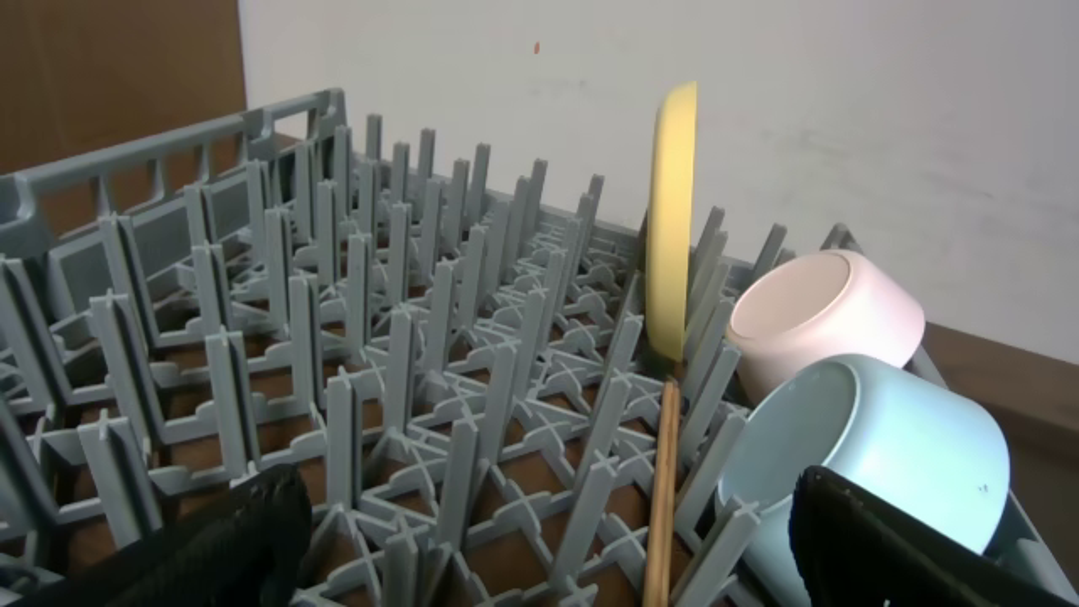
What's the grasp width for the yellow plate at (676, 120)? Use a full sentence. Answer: The yellow plate at (676, 120) has a width of 2.2 centimetres.
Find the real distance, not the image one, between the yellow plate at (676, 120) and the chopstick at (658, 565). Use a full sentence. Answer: The straight-line distance between the yellow plate at (676, 120) and the chopstick at (658, 565) is 22.0 centimetres.
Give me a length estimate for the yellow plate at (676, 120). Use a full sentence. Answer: Physically, the yellow plate at (676, 120) is about 15.2 centimetres in length.
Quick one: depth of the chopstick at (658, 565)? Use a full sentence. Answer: The depth at the chopstick at (658, 565) is 24.4 centimetres.
